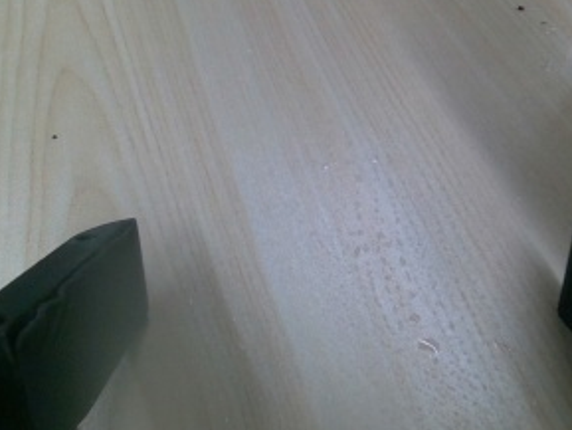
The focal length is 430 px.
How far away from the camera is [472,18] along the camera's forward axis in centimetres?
13.6

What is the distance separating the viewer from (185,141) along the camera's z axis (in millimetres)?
120

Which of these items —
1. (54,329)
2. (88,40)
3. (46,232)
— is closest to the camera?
(54,329)

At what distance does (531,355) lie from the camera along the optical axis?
9.0cm

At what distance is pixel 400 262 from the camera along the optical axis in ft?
0.332

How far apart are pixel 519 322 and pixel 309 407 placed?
50 mm

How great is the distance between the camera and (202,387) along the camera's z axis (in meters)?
0.092

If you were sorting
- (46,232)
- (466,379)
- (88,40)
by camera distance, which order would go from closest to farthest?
(466,379)
(46,232)
(88,40)

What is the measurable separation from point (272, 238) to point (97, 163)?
0.053m

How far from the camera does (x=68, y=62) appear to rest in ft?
0.450

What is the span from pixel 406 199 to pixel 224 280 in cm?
4.9

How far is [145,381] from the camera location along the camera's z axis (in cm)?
9.3

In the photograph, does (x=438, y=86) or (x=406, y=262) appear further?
(x=438, y=86)

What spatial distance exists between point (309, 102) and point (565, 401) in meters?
0.096

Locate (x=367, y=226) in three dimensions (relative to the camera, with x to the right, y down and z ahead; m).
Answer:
(0.020, 0.003, 0.106)

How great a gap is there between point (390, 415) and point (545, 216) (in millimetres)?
62

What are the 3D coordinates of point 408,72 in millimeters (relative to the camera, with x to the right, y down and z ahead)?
(37, -43, 127)

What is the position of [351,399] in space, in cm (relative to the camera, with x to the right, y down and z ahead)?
(1.4, 3.8, 8.9)

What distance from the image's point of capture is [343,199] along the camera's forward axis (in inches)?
4.31

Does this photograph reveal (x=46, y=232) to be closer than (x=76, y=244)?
No

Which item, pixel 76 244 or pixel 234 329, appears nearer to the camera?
pixel 76 244

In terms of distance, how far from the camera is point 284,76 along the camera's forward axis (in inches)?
5.09

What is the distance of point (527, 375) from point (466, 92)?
7.8 centimetres
